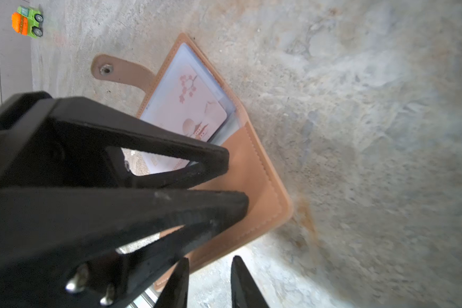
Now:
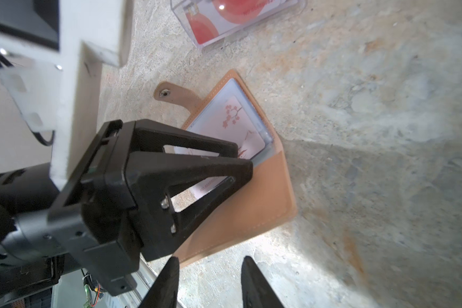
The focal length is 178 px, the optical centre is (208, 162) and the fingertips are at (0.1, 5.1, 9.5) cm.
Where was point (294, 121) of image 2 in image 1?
[250, 73]
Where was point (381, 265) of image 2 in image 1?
[331, 223]
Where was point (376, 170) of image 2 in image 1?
[331, 123]
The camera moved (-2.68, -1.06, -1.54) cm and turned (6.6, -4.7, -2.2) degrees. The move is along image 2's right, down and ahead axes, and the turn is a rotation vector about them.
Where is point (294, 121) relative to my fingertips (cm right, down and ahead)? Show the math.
Match in image 1: (250, 73)
Lens distortion: small
Corrected for the turn = (250, 73) rotated by (-6.6, 4.7, 2.2) degrees = (266, 98)
Disparity in x = 266 − 294 = -28 px
Pixels from centre = 266 − 208 = 58 px
Depth = (focal length × move right − pixels from centre × move ahead) / disparity = (178 × (-2.68) − 58 × (-1.54)) / (-28) = (-477.04 − (-89.32)) / (-28) = -387.72 / (-28) = 13.8 cm
Right of the camera ≈ 6.8 cm
Down from the camera ≈ -3.0 cm
Offset = (right, down, depth) − fingertips = (6.8, -3.0, 13.8) − (0.1, 5.1, 9.5) = (6.7, -8.1, 4.3) cm
If I closed now, would that point be between the fingertips? no
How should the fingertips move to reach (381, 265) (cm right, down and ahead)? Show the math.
Match in image 1: (331, 223)
Lens distortion: small
Corrected for the turn = (331, 223) rotated by (-6.6, 4.7, 2.2) degrees = (358, 258)
Disparity in x = 358 − 381 = -23 px
Pixels from centre = 358 − 208 = 150 px
Depth = (focal length × move right − pixels from centre × move ahead) / disparity = (178 × (-2.68) − 150 × (-1.54)) / (-23) = (-477.04 − (-231)) / (-23) = -246.04 / (-23) = 10.7 cm
Right of the camera ≈ 10.5 cm
Down from the camera ≈ 5.7 cm
Offset = (right, down, depth) − fingertips = (10.5, 5.7, 10.7) − (0.1, 5.1, 9.5) = (10.4, 0.6, 1.2) cm
If I closed now, would that point be between the fingertips? no
